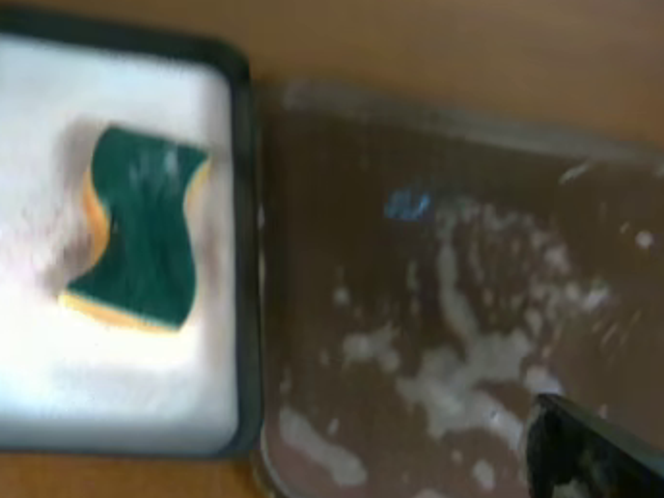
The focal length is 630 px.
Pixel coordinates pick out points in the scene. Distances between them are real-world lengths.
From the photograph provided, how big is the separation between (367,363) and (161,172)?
0.169 metres

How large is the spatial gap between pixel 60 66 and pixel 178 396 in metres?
0.227

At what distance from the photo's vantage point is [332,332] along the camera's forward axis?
393 millimetres

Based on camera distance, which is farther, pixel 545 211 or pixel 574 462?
pixel 545 211

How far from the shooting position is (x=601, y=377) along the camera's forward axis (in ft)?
1.517

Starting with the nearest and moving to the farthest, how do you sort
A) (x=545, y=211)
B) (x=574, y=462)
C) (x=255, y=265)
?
(x=574, y=462) → (x=255, y=265) → (x=545, y=211)

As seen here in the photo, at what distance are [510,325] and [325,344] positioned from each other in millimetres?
138

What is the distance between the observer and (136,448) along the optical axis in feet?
1.004

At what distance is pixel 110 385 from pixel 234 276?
9.7cm

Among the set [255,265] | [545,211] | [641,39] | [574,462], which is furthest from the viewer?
[641,39]

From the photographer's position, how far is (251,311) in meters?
0.370

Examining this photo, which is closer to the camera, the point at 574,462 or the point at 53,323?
the point at 574,462

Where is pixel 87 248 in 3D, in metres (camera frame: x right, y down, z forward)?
(-0.139, 0.000, 0.340)

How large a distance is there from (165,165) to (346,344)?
154mm

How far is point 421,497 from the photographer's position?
0.372 meters

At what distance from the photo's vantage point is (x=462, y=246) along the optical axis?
46.5 cm

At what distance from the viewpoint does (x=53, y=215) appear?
1.118 ft

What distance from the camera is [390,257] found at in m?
0.435

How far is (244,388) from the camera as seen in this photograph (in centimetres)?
34.5

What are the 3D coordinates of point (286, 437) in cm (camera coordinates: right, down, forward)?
(-2.6, 10.4, 35.4)

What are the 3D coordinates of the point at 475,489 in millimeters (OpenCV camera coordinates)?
(80, 138, 388)

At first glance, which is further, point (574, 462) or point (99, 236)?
point (99, 236)

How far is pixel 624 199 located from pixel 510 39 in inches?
6.86
